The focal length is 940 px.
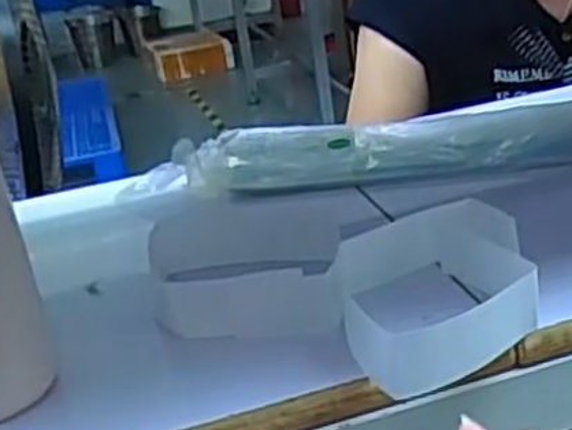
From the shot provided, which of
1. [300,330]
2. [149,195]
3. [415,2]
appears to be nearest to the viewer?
[300,330]

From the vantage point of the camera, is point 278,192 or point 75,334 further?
point 278,192

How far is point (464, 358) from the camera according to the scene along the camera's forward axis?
0.364 m

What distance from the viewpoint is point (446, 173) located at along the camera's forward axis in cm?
56.2

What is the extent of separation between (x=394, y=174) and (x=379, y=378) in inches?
8.46

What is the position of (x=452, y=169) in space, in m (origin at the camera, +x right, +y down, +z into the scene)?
(0.099, -0.027, 0.561)

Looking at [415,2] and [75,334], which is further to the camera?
[415,2]

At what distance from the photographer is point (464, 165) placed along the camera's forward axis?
56.2 cm

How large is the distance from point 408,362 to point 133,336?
0.145m

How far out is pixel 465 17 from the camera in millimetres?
1101

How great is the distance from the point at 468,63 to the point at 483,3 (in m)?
0.070

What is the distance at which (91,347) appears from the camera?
0.438 meters

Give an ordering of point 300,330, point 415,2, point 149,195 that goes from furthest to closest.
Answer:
point 415,2
point 149,195
point 300,330

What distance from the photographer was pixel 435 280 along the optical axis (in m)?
0.445

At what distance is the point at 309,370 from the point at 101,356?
0.097m

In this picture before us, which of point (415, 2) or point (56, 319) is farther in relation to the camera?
point (415, 2)

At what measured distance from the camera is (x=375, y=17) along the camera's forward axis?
3.593 feet

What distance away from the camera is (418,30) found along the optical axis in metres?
1.098

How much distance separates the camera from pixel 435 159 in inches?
22.30

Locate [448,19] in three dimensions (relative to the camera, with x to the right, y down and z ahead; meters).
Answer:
(0.188, -0.226, 1.101)

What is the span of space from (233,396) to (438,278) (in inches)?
4.44

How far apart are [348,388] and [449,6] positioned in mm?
805

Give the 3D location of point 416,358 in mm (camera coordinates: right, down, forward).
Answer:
(50, 55, 358)
